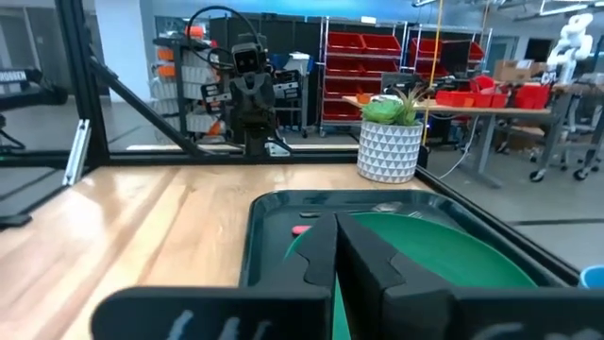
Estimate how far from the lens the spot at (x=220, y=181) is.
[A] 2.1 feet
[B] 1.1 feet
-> A
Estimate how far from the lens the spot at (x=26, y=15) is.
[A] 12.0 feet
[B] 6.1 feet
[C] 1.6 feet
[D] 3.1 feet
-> A
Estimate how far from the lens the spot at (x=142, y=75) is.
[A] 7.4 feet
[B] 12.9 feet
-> B
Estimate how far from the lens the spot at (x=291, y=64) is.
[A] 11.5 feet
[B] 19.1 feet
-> A
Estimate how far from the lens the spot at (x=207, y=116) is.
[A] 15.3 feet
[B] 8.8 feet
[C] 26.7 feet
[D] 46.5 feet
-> B
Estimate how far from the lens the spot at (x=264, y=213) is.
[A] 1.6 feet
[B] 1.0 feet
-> A
